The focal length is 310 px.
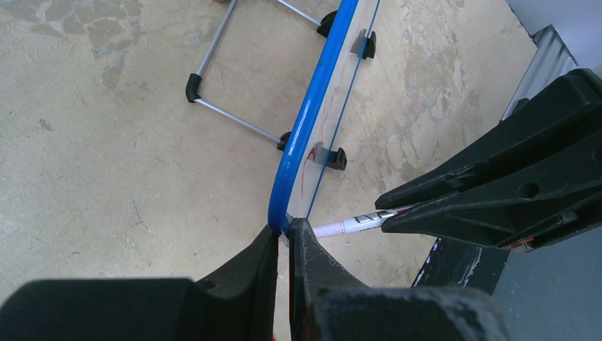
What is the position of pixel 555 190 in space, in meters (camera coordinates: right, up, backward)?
(0.120, -0.008, -0.145)

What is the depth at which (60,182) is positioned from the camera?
233 millimetres

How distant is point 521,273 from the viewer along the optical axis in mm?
430

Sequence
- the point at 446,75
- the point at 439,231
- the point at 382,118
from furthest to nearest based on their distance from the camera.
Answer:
the point at 446,75 → the point at 382,118 → the point at 439,231

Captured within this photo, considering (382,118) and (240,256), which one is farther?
(382,118)

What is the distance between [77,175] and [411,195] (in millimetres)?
252

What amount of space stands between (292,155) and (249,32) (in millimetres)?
268

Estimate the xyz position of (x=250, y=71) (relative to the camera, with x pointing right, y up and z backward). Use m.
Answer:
(-0.056, 0.104, -0.312)

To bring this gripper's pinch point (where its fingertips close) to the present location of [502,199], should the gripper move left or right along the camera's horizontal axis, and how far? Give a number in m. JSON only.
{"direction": "right", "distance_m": 0.112}

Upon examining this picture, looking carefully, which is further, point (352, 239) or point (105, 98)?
point (352, 239)

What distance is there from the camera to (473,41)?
47.4cm

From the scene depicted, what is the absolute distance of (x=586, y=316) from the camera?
478 millimetres

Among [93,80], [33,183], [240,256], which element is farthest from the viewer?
[93,80]

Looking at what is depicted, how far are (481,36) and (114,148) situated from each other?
537mm

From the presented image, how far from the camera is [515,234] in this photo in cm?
18.6

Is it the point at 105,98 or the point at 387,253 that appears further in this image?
the point at 387,253

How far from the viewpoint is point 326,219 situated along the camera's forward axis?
0.32 metres

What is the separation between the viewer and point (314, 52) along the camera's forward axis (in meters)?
0.35

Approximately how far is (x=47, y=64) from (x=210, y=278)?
27.2 cm

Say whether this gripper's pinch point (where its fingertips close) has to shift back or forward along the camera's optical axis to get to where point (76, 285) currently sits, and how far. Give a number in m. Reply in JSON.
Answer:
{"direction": "back", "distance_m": 0.116}

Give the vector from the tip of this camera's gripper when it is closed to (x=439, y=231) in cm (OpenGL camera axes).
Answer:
(9.5, -1.4, -4.8)

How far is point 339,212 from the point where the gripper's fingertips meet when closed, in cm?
18.8

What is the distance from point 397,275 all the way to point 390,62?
0.27 metres

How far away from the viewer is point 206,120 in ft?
0.94

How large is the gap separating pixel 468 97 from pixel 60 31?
487 mm

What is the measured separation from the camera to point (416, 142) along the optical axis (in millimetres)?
392

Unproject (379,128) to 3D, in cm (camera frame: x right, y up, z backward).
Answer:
(8.9, 5.5, -37.0)
